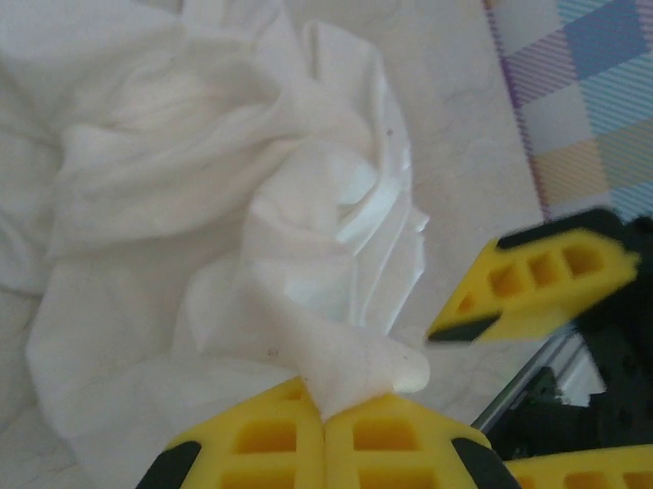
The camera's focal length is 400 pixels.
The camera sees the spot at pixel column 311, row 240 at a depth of 14.1 cm.
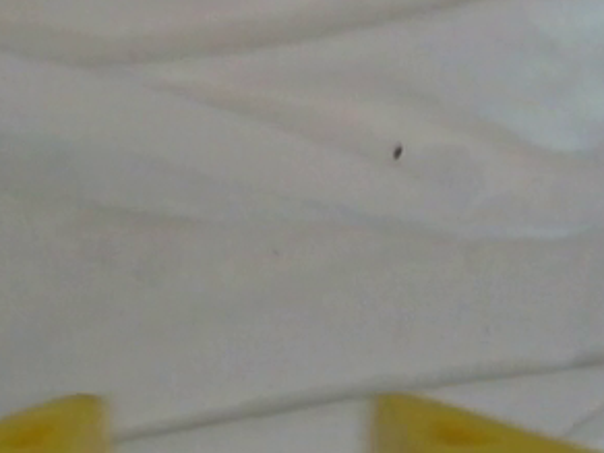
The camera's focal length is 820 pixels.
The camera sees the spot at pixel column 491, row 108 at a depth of 26.3 cm.
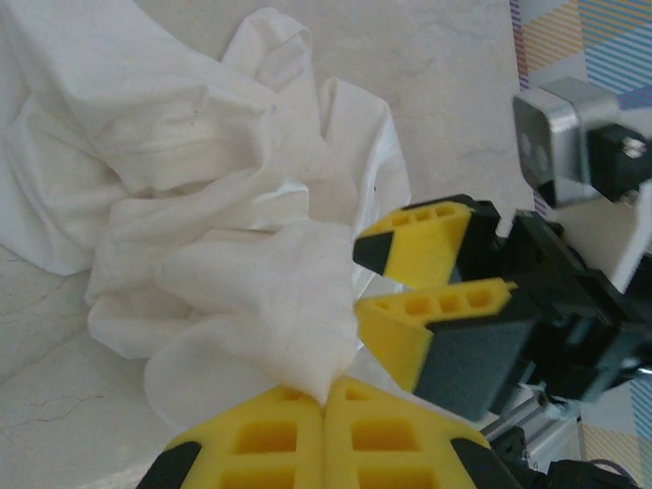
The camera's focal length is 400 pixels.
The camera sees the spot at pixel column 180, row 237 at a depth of 21.3 cm.
